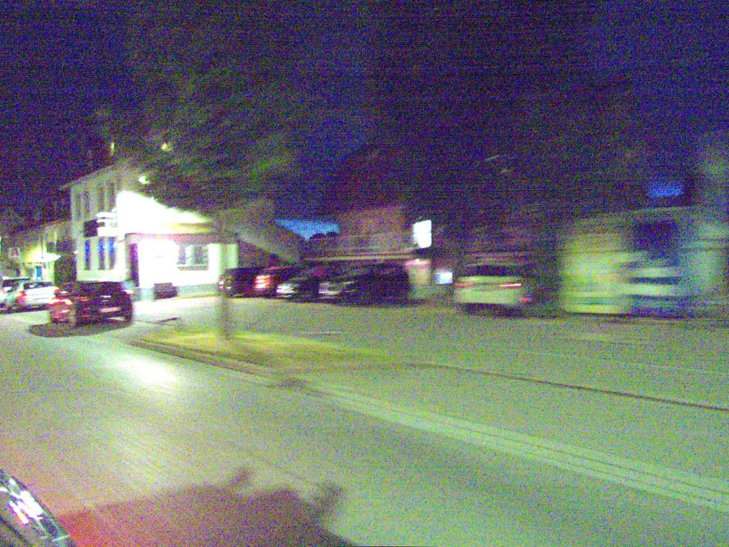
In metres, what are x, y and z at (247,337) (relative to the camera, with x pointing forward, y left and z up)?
(9.68, 2.45, -1.30)

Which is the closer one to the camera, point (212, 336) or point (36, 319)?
point (212, 336)

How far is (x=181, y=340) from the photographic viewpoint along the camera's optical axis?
9.84 m

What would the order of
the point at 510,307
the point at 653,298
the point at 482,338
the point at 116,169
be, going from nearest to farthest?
1. the point at 482,338
2. the point at 653,298
3. the point at 510,307
4. the point at 116,169

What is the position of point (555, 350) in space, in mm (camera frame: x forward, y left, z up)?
(7282, -3122, -1213)

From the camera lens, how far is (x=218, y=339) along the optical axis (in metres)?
9.42

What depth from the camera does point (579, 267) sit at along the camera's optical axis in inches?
404

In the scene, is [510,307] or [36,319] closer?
[510,307]

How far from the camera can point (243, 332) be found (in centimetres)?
1051

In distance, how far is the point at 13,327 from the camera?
15.2 metres

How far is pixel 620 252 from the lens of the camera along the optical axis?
9677mm

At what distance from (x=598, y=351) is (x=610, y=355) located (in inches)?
9.7

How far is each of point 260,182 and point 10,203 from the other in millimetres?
80130

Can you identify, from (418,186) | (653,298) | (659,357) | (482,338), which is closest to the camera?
(659,357)

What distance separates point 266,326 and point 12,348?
540cm

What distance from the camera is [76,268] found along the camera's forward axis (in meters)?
32.9

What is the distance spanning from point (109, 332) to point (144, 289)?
12871 mm

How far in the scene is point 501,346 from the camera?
790 centimetres

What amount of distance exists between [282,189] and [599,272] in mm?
7143

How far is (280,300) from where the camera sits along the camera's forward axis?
20.9 m

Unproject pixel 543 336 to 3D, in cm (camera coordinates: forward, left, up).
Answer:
(838, -335, -115)

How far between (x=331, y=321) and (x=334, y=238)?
16.5m
